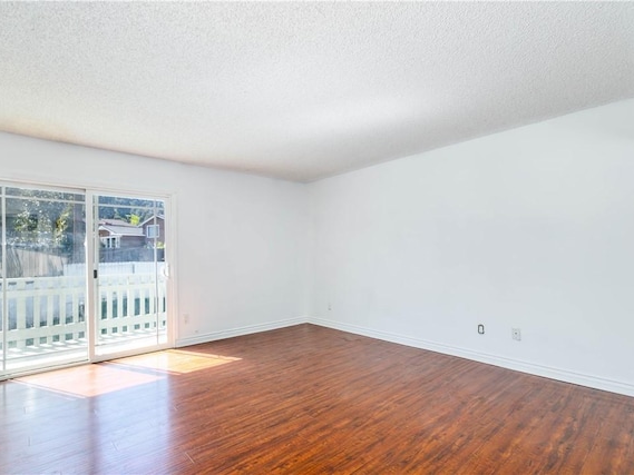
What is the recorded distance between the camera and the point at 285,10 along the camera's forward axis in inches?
66.4

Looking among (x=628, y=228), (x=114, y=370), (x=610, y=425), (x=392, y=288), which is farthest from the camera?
(x=392, y=288)

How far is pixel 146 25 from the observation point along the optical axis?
1773 mm

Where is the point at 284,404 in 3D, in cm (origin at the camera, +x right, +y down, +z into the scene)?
(-26, 136, 276)

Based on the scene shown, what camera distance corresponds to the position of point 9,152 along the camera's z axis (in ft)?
11.0

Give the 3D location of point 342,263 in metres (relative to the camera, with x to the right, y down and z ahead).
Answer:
(0.41, 0.41, 5.38)

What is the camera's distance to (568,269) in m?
3.14

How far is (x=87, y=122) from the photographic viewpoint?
10.2 feet

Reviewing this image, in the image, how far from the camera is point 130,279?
4.21 metres

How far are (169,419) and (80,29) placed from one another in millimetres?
2567

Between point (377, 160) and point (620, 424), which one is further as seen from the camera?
point (377, 160)

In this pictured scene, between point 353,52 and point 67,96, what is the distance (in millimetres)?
2175

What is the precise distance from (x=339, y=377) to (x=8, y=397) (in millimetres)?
2904

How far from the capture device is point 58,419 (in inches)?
99.1

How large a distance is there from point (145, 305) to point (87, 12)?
345cm

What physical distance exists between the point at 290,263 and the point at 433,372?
2993mm

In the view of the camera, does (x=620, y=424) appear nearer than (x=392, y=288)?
Yes

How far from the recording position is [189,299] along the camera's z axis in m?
4.58

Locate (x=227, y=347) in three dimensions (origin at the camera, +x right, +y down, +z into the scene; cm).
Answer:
(-116, 143, 440)

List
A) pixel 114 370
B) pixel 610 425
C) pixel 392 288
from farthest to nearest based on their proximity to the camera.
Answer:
pixel 392 288 → pixel 114 370 → pixel 610 425

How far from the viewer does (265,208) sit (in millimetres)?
5463

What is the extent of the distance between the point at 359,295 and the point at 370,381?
1927 millimetres

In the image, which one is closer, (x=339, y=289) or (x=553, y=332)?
(x=553, y=332)
